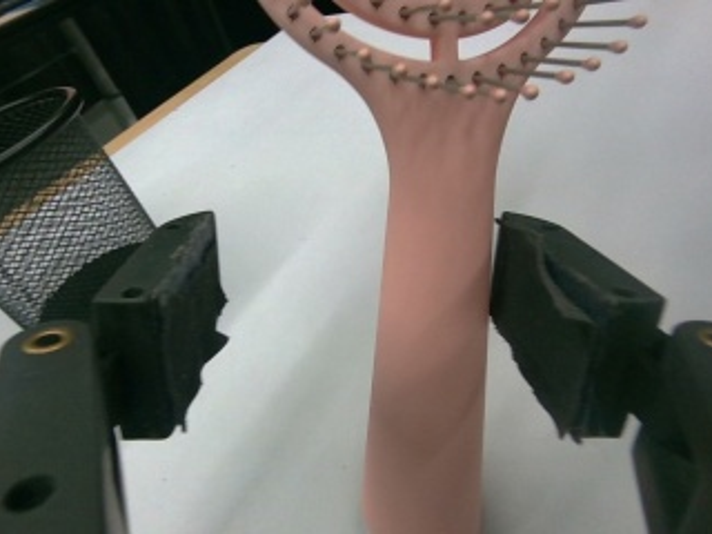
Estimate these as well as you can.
Query: Estimate how far the spot at (510, 239) lies from the spot at (403, 279) in the physical scene.
Options: 2.3 cm | 1.2 cm
Result: 2.3 cm
Query: Estimate how far the spot at (581, 163) lies from the pink hairbrush located at (432, 279) in the physical scene.
Options: 33.6 cm | 16.8 cm
Result: 16.8 cm
Query: Estimate how far the spot at (477, 123) lies from the spot at (461, 446) in the physical scene.
Options: 2.4 cm | 6.9 cm | 4.1 cm
Result: 6.9 cm
